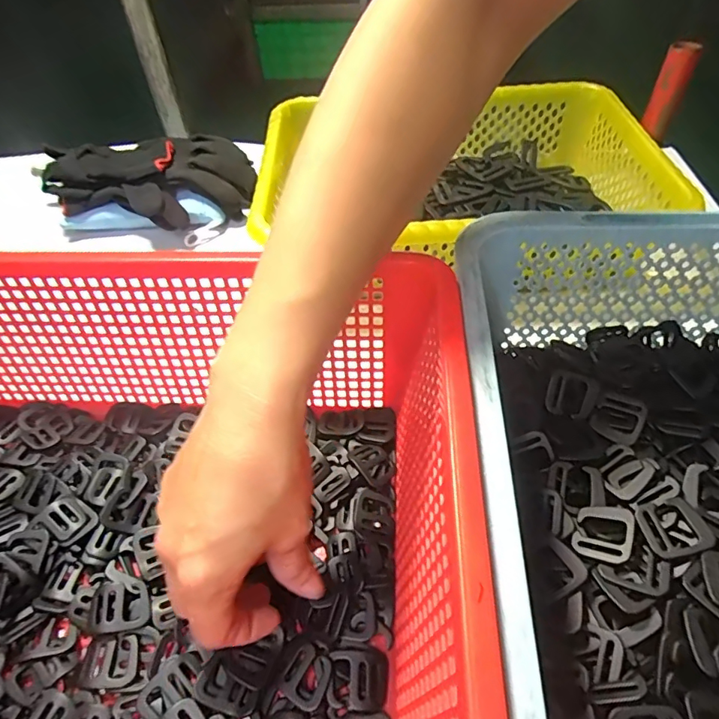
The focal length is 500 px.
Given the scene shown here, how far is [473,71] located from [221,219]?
1.157ft

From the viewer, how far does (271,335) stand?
0.671 ft

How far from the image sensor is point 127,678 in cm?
26.2

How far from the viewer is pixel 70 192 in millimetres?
490

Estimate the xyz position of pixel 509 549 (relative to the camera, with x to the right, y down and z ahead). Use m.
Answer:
(0.057, 0.072, 0.189)

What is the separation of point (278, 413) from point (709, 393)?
28.6cm

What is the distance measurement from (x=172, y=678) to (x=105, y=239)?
0.441 metres

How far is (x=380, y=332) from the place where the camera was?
0.324 m

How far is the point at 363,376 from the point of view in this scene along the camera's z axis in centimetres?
34.8

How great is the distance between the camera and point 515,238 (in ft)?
1.055

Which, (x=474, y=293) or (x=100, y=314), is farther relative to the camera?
(x=100, y=314)

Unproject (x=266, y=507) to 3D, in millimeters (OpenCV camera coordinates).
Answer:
(-39, 61, 206)

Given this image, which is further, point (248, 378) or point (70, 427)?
point (70, 427)

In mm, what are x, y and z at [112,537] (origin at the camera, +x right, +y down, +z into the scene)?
(-151, 109, 306)

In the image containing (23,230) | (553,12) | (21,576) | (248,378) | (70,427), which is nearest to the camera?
(248,378)

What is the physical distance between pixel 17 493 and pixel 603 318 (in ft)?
1.599

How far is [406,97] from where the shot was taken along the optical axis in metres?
0.212

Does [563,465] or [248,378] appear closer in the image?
[248,378]

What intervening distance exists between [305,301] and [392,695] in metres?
0.201

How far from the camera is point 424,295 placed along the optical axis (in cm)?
28.7

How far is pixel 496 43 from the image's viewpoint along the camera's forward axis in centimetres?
23.0

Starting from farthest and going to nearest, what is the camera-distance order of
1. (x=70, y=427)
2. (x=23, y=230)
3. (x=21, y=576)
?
(x=23, y=230)
(x=70, y=427)
(x=21, y=576)

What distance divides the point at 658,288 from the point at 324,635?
0.306 meters
